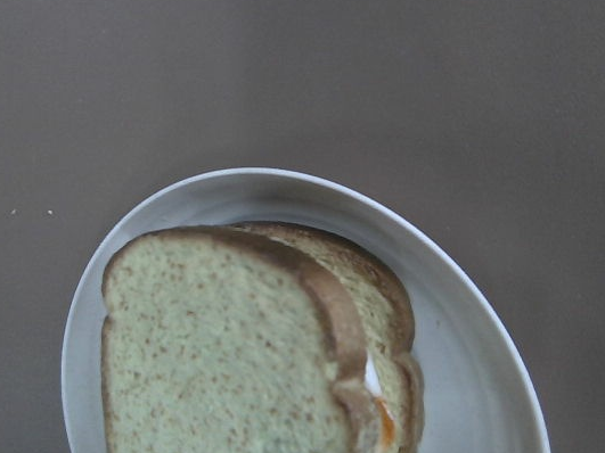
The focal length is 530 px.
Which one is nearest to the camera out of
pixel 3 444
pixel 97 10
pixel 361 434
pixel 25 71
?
pixel 361 434

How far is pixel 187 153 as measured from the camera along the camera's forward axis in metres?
0.235

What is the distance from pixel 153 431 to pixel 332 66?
0.151 meters

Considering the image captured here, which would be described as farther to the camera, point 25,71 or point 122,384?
point 25,71

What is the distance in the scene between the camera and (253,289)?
16.2 cm

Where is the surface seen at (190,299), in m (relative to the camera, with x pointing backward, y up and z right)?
(-0.173, -0.024, -0.037)

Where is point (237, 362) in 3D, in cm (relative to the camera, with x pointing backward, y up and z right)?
(-16.6, -4.3, -2.0)

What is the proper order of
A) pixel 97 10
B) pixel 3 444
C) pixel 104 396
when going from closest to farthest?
pixel 104 396 → pixel 97 10 → pixel 3 444

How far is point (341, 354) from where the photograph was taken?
0.153 m

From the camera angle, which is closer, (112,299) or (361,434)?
(361,434)

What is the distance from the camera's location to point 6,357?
0.988 ft

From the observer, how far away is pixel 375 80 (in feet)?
0.649

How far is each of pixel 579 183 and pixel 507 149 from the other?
0.081ft

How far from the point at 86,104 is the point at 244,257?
0.486 feet

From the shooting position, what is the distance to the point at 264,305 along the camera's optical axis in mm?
161

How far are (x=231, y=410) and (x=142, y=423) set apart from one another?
0.043 m

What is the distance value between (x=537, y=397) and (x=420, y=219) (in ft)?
0.238

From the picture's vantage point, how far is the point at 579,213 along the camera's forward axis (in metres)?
0.176

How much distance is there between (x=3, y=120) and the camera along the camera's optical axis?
0.282 meters

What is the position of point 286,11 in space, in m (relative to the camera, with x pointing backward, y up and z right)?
(-0.209, 0.087, -0.006)

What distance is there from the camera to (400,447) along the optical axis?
0.187 meters

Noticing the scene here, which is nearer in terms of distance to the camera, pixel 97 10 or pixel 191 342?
pixel 191 342

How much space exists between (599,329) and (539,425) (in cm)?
3.8
